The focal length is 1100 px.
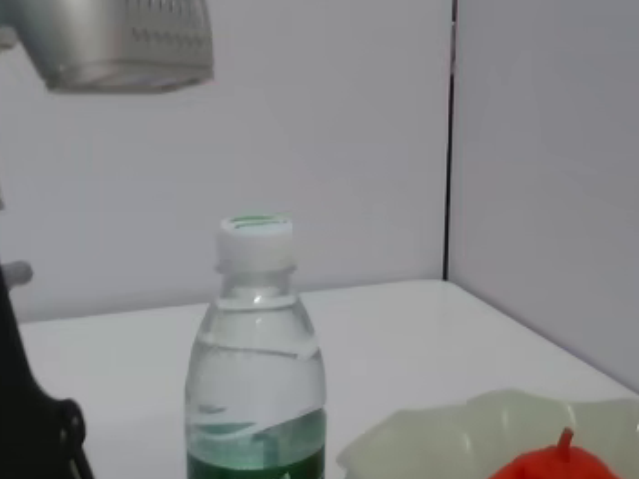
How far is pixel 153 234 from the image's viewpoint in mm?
896

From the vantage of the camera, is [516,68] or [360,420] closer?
[360,420]

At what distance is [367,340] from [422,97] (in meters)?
0.232

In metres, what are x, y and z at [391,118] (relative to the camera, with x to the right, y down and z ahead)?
(0.061, -0.103, 0.935)

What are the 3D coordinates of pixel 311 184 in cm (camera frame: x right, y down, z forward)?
(-0.7, -4.7, 92.8)

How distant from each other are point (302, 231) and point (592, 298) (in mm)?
270

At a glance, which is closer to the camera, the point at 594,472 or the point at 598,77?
the point at 594,472

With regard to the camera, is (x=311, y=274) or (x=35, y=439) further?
(x=311, y=274)

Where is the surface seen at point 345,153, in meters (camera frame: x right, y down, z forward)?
(0.022, -0.073, 0.931)

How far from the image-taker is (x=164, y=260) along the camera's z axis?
35.63 inches

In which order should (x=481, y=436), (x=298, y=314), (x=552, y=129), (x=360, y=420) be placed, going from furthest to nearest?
(x=552, y=129)
(x=360, y=420)
(x=481, y=436)
(x=298, y=314)

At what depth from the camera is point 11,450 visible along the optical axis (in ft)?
1.200

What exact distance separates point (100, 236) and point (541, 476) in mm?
499

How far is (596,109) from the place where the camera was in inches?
29.48

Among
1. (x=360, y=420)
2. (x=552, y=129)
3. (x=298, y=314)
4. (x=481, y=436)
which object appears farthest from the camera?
(x=552, y=129)

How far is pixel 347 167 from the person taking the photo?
0.934m

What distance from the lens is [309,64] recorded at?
898 mm

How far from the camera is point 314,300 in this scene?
0.928 m

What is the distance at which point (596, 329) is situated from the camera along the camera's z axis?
0.775 meters

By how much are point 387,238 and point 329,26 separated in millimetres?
194

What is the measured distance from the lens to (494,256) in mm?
906

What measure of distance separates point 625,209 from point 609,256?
0.133 feet

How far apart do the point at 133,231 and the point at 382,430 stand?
15.87 inches
